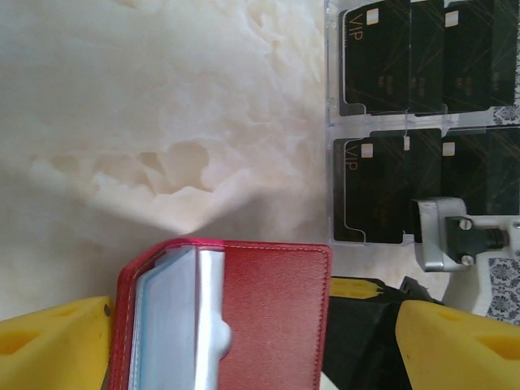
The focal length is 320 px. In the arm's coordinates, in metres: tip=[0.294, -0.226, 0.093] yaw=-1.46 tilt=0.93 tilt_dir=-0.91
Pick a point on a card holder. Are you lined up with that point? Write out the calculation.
Card holder: at (272, 301)
Where the gripper would land if it went straight down: (128, 269)
Gap right in the picture: about 0.054 m
Gap up in the picture: about -0.019 m
Picture right, in the arm's axes = (cos(yaw), sin(yaw)) = (cos(-1.46), sin(-1.46)) = (0.111, -0.994)
Picture up, in the arm's axes = (-sin(yaw), cos(yaw)) = (0.994, 0.111)
Move = gap right * picture right + gap up * picture up = 0.054 * (0.111, -0.994) + (-0.019) * (0.994, 0.111) = (-0.013, -0.056) m
New position = tip + move = (0.294, -0.226) + (-0.013, -0.056) = (0.281, -0.282) m
Length of the move = sqrt((-0.013)^2 + (-0.056)^2) = 0.057 m
Lined up (within 0.02 m)? 0.057 >= 0.02, so no
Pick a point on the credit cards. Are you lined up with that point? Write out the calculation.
Credit cards: at (382, 57)
Where the gripper would land if it went straight down: (128, 269)
Gap right in the picture: about 0.183 m
Gap up in the picture: about 0.141 m
Picture right, in the arm's axes = (cos(yaw), sin(yaw)) = (cos(-1.46), sin(-1.46)) = (0.111, -0.994)
Picture up, in the arm's axes = (-sin(yaw), cos(yaw)) = (0.994, 0.111)
Move = gap right * picture right + gap up * picture up = 0.183 * (0.111, -0.994) + 0.141 * (0.994, 0.111) = (0.160, -0.166) m
New position = tip + move = (0.294, -0.226) + (0.160, -0.166) = (0.454, -0.392) m
Length of the move = sqrt(0.160^2 + (-0.166)^2) = 0.231 m
Lined up (within 0.02 m)? 0.231 >= 0.02, so no
